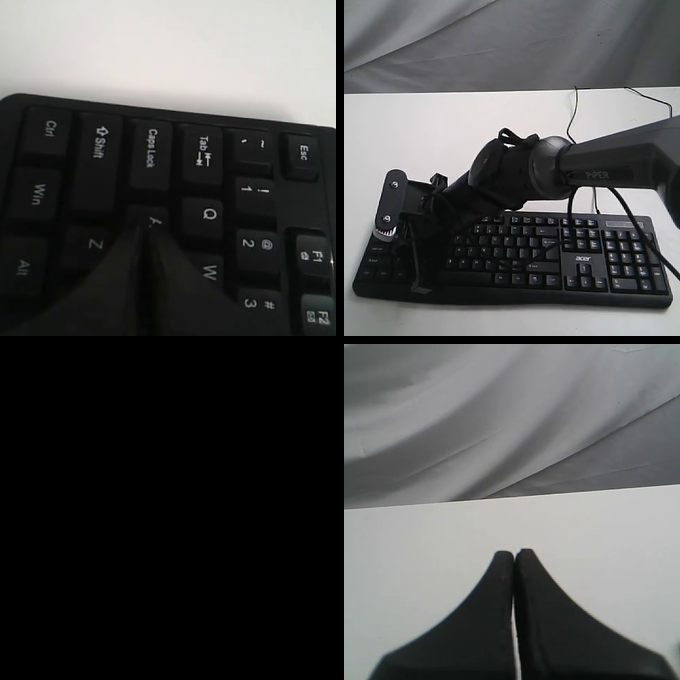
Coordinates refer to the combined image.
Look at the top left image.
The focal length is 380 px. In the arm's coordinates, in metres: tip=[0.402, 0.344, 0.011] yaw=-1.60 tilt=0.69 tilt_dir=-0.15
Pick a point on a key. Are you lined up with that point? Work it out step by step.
Key: pixel (156, 217)
Spot straight below the gripper: (135, 277)
Error right in the image ≈ 0.005 m
Error up in the image ≈ 0.019 m
Image right, in the arm's axes = (cos(yaw), sin(yaw)) = (cos(-1.60), sin(-1.60)) = (-0.029, -1.000)
Image up, in the arm's axes = (-sin(yaw), cos(yaw)) = (1.000, -0.029)
Move = error right × image right + error up × image up = 0.005 × (-0.029, -1.000) + 0.019 × (1.000, -0.029) = (0.019, -0.006) m
New position = tip + move = (0.402, 0.344) + (0.019, -0.006) = (0.421, 0.338) m
Distance to move = √(0.019² + (-0.006)²) = 0.01992 m
Lined up (within 0.02 m)? 0.01992 < 0.02, so yes
